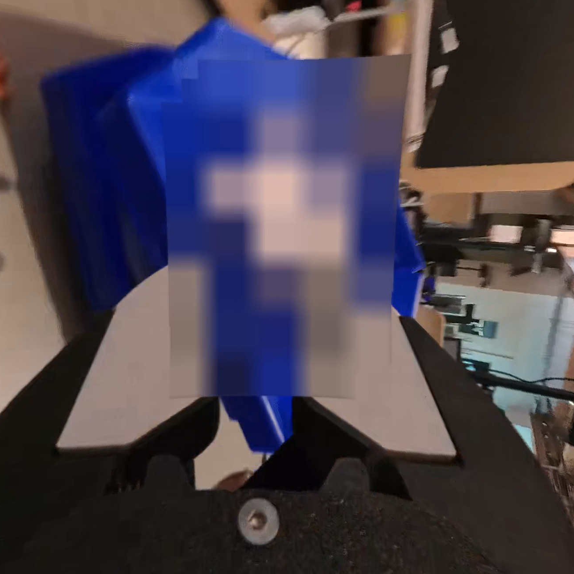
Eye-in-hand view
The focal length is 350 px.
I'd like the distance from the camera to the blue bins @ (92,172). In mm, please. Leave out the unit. 187
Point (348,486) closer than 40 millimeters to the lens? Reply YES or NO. NO
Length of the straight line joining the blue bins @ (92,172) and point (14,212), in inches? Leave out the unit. 2.4
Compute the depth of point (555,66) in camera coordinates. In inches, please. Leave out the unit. 18.0
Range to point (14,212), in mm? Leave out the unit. 200
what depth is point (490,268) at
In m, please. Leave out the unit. 4.373
